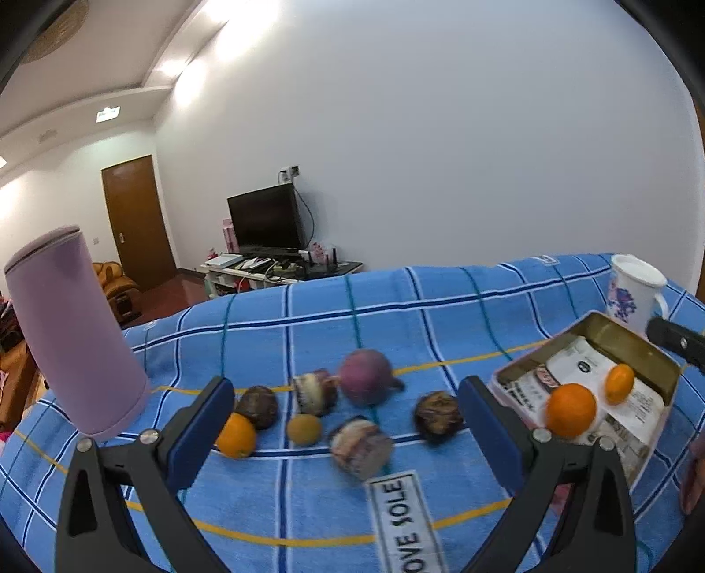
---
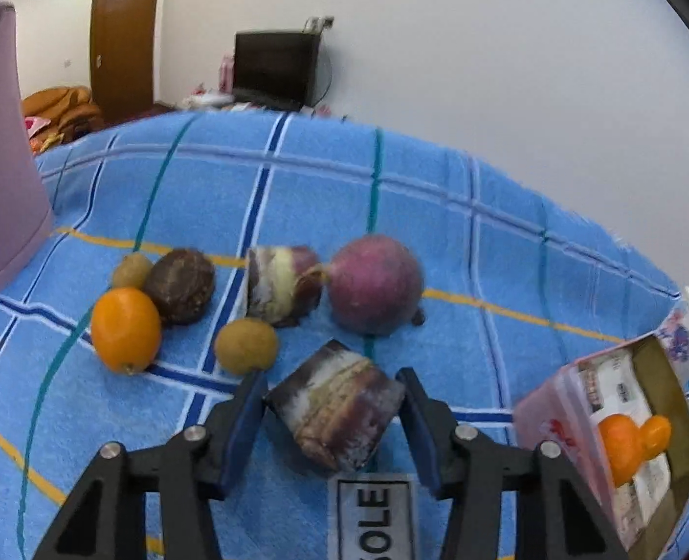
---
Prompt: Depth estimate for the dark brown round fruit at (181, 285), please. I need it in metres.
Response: 0.13m or so.

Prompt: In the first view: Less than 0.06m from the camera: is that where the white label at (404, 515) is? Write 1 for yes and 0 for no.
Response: 0

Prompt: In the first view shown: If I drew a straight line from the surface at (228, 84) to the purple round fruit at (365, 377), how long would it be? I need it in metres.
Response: roughly 2.61m

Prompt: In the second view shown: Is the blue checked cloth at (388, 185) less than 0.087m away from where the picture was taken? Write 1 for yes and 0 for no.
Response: 0

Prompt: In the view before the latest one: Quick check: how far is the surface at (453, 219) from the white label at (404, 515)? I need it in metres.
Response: It comes to 1.29m.

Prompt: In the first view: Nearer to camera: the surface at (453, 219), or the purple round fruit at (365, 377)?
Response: Pretty sure it's the purple round fruit at (365, 377).

